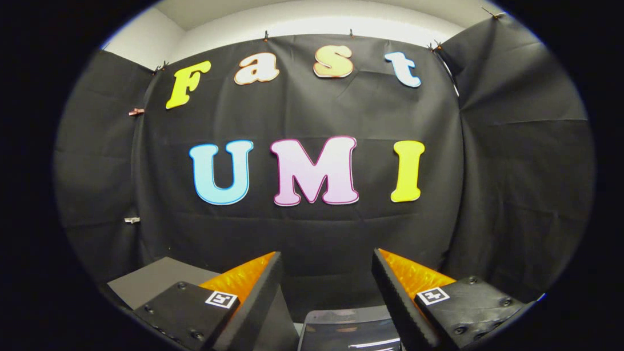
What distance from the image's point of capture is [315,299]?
738 millimetres

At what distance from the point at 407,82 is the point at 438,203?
0.685 meters

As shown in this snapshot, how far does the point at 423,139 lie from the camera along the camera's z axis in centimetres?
72.4

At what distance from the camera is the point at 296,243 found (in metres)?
0.753

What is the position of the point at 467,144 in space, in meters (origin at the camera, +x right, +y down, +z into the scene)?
(0.760, -0.181, 0.680)

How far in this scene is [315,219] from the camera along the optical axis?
0.752m

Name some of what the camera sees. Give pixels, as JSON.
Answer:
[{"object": "square coded marker", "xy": [221, 299]}]

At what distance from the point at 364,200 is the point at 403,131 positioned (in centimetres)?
38.7

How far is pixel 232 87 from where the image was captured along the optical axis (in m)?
0.753

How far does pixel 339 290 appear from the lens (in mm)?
738

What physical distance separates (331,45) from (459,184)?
1.036m

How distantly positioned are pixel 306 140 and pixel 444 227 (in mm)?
817

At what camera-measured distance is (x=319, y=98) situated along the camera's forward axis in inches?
29.45

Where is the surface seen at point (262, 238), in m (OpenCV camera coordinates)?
(-0.222, 0.310, 0.756)

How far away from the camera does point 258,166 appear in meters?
0.761
